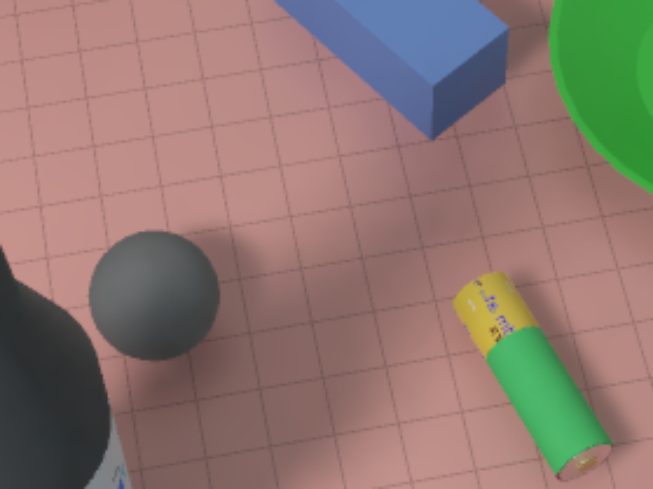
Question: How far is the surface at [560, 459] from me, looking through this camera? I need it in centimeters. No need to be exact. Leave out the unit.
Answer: 67

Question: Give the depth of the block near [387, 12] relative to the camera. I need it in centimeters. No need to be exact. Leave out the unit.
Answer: 74

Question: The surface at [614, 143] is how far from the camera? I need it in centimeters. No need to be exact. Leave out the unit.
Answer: 73

